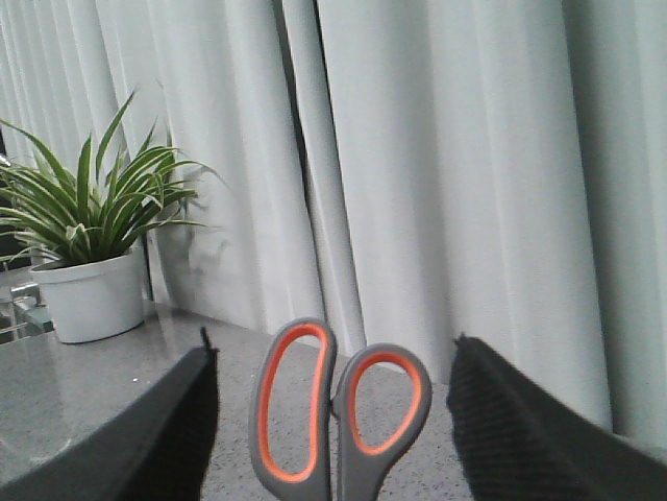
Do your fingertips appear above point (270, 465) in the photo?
Yes
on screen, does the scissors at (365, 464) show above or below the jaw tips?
Below
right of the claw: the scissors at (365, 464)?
Yes
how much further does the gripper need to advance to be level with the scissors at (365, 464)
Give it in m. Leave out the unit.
0.06
